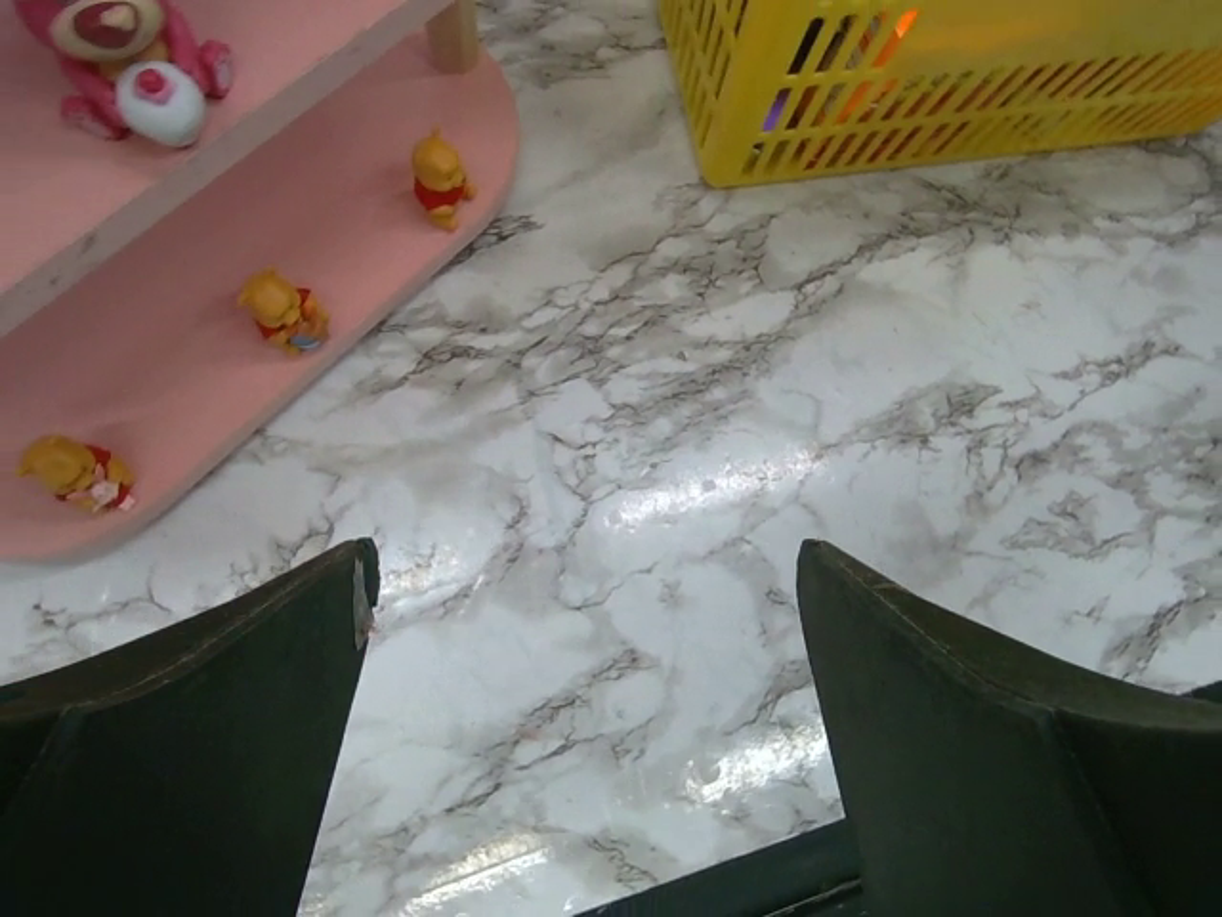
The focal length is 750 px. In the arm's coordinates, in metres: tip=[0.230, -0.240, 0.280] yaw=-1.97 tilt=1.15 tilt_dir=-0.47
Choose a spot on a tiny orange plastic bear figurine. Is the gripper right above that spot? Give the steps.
Tiny orange plastic bear figurine: at (79, 472)
Going straight down, the gripper lands at: (527, 630)
Gap right in the picture ~ -0.204 m
Gap up in the picture ~ 0.064 m
Picture right, in the arm's axes = (cos(yaw), sin(yaw)) = (cos(-1.97), sin(-1.97)) = (-0.389, -0.921)
Picture up, in the arm's axes = (-sin(yaw), cos(yaw)) = (0.921, -0.389)
Move = gap right * picture right + gap up * picture up = -0.204 * (-0.389, -0.921) + 0.064 * (0.921, -0.389) = (0.138, 0.163) m
Goal = tip + move = (0.230, -0.240) + (0.138, 0.163) = (0.368, -0.077) m
Length of the move = sqrt(0.138**2 + 0.163**2) = 0.214 m
Lined up (within 0.02 m)? 0.214 >= 0.02, so no
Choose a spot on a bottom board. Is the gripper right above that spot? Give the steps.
Bottom board: at (146, 363)
Going straight down, the gripper lands at: (527, 630)
Gap right in the picture ~ -0.200 m
Gap up in the picture ~ 0.131 m
Picture right, in the arm's axes = (cos(yaw), sin(yaw)) = (cos(-1.97), sin(-1.97)) = (-0.389, -0.921)
Picture up, in the arm's axes = (-sin(yaw), cos(yaw)) = (0.921, -0.389)
Move = gap right * picture right + gap up * picture up = -0.200 * (-0.389, -0.921) + 0.131 * (0.921, -0.389) = (0.198, 0.133) m
Goal = tip + move = (0.230, -0.240) + (0.198, 0.133) = (0.428, -0.107) m
Length of the move = sqrt(0.198**2 + 0.133**2) = 0.239 m
Lined up (within 0.02 m)? 0.239 >= 0.02, so no
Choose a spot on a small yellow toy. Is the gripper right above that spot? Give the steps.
Small yellow toy: at (291, 319)
Going straight down, the gripper lands at: (527, 630)
Gap right in the picture ~ -0.122 m
Gap up in the picture ~ 0.144 m
Picture right, in the arm's axes = (cos(yaw), sin(yaw)) = (cos(-1.97), sin(-1.97)) = (-0.389, -0.921)
Picture up, in the arm's axes = (-sin(yaw), cos(yaw)) = (0.921, -0.389)
Move = gap right * picture right + gap up * picture up = -0.122 * (-0.389, -0.921) + 0.144 * (0.921, -0.389) = (0.180, 0.056) m
Goal = tip + move = (0.230, -0.240) + (0.180, 0.056) = (0.410, -0.184) m
Length of the move = sqrt(0.180**2 + 0.056**2) = 0.189 m
Lined up (within 0.02 m)? 0.189 >= 0.02, so no
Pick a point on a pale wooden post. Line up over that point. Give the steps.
Pale wooden post: at (451, 29)
Going straight down, the gripper lands at: (527, 630)
Gap right in the picture ~ -0.054 m
Gap up in the picture ~ 0.322 m
Picture right, in the arm's axes = (cos(yaw), sin(yaw)) = (cos(-1.97), sin(-1.97)) = (-0.389, -0.921)
Picture up, in the arm's axes = (-sin(yaw), cos(yaw)) = (0.921, -0.389)
Move = gap right * picture right + gap up * picture up = -0.054 * (-0.389, -0.921) + 0.322 * (0.921, -0.389) = (0.318, -0.076) m
Goal = tip + move = (0.230, -0.240) + (0.318, -0.076) = (0.548, -0.316) m
Length of the move = sqrt(0.318**2 + (-0.076)**2) = 0.327 m
Lined up to begin with (within 0.02 m)? 0.327 >= 0.02, so no
